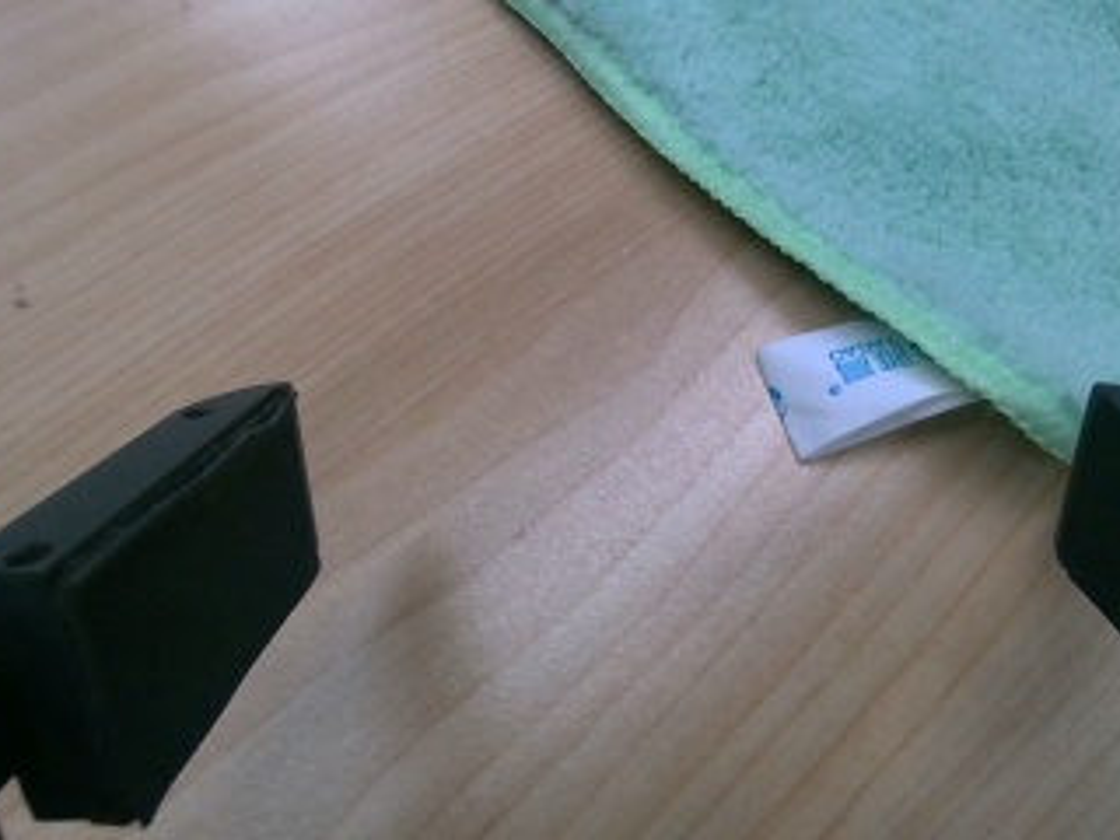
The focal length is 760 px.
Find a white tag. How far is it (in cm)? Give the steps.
Position in the image: (855, 383)
Edges: (777, 407), (922, 355)
Apparent size = √((922 − 777)² + (407 − 355)²) = 154 px
Actual size ≈ 2.5 cm
Distance from the camera = focal length × actual size ÷ apparent size = 760 × 2.5 ÷ 154 = 12.3 cm
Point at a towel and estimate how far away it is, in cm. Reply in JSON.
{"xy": [1065, 176], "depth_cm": 14.0}
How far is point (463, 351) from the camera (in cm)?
13.1
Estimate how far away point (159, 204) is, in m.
0.147
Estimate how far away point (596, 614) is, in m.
0.112
